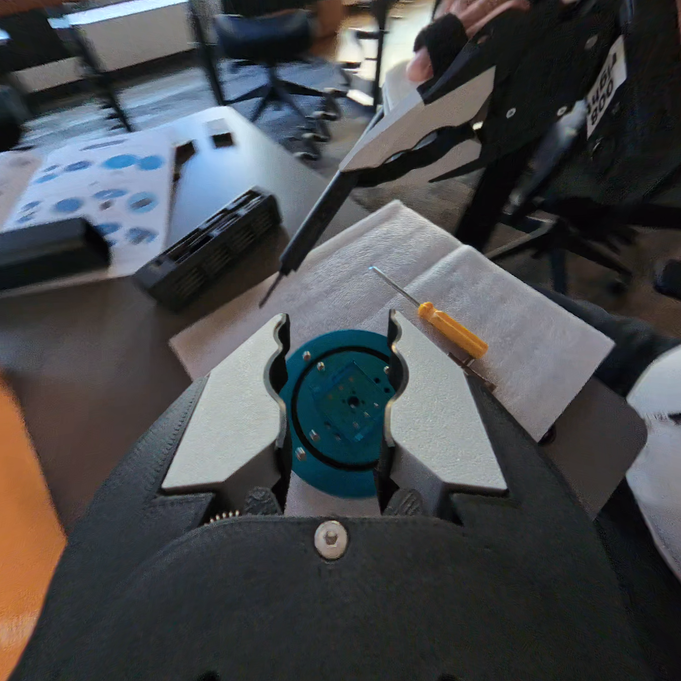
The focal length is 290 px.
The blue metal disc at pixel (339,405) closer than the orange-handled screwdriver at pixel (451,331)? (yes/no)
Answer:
Yes.
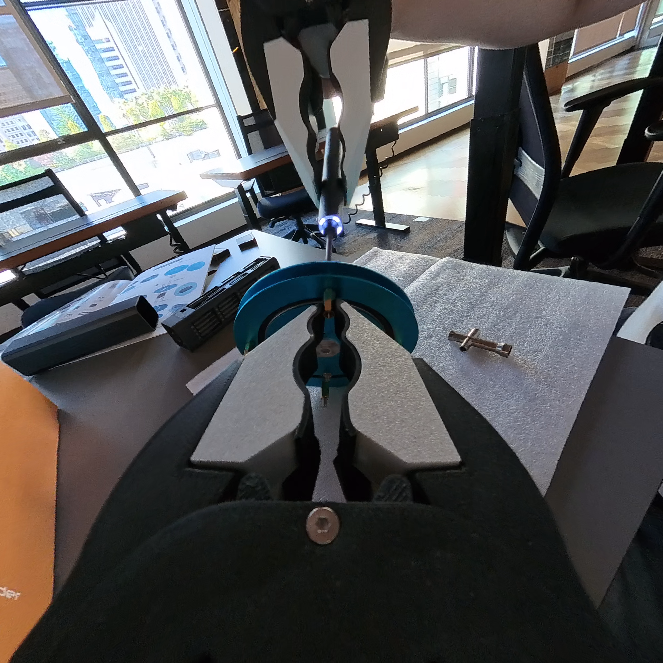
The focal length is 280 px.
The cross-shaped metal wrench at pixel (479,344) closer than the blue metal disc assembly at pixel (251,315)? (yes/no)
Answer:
No.
